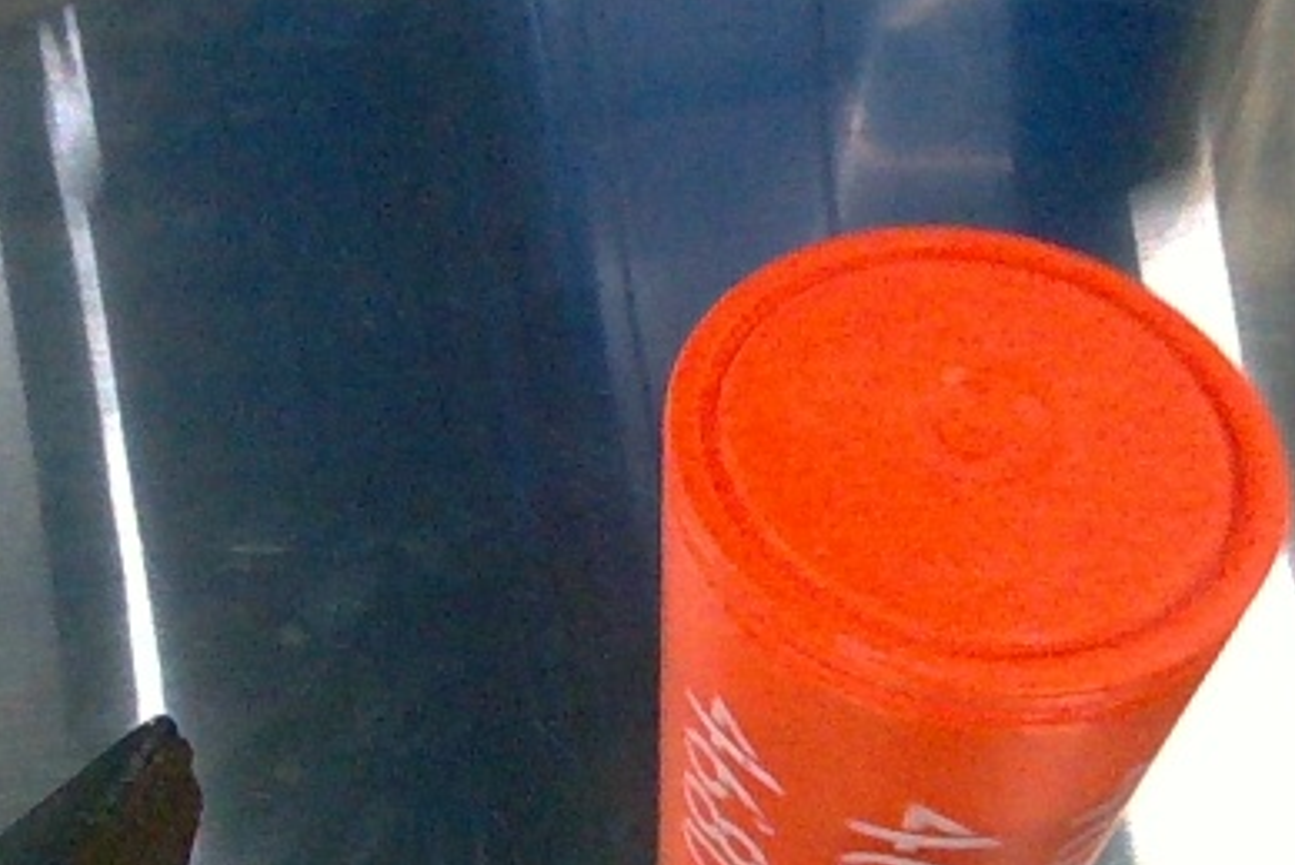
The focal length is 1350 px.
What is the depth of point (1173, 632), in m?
0.093
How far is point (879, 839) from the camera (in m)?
0.107
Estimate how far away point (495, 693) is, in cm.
18.9
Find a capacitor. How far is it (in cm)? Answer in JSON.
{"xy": [966, 646], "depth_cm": 9.2}
